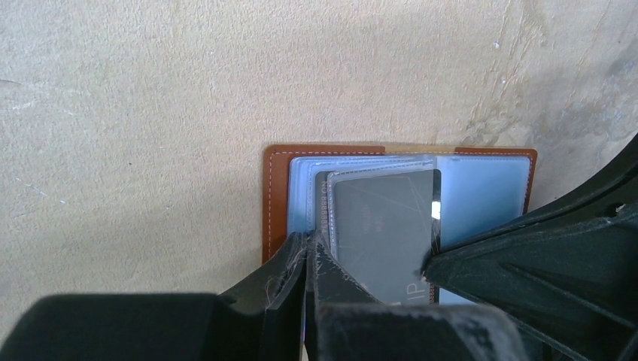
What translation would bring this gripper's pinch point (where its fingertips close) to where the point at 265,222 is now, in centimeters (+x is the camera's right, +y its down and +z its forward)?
(-1.9, -0.7, 0.1)

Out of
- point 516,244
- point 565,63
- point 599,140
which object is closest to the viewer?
point 516,244

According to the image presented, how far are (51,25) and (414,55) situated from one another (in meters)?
0.14

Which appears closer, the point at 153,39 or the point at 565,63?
the point at 153,39

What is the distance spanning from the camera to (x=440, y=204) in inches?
6.58

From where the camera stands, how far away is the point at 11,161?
113 millimetres

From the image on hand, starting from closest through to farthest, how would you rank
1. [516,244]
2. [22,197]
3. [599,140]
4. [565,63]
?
[22,197] → [516,244] → [565,63] → [599,140]

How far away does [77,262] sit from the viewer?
129 millimetres

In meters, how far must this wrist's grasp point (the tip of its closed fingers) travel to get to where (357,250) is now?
0.03

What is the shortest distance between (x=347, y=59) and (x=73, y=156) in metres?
0.12

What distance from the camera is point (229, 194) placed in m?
0.14

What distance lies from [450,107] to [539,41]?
6.5 cm

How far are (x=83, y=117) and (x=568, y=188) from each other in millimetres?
272

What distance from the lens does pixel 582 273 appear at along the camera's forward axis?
0.443ft

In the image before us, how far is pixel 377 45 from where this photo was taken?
14.6cm

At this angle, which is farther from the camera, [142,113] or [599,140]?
[599,140]

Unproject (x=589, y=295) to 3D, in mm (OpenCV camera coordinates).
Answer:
(111, 47, 134)

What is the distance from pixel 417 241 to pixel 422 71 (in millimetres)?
84

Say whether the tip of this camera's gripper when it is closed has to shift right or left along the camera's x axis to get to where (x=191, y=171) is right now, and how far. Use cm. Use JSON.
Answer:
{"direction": "left", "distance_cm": 4.7}

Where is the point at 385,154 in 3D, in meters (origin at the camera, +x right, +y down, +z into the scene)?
(0.030, -0.014, 0.160)

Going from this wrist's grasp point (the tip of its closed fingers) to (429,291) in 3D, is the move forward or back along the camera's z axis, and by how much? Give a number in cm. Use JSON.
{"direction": "forward", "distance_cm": 2.5}

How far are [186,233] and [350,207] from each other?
74 millimetres

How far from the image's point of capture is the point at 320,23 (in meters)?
0.14

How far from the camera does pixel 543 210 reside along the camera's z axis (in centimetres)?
15.1

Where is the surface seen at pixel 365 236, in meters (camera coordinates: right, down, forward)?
(0.020, 0.026, 0.157)

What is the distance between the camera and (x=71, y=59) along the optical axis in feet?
0.36

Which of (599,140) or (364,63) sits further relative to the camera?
(599,140)
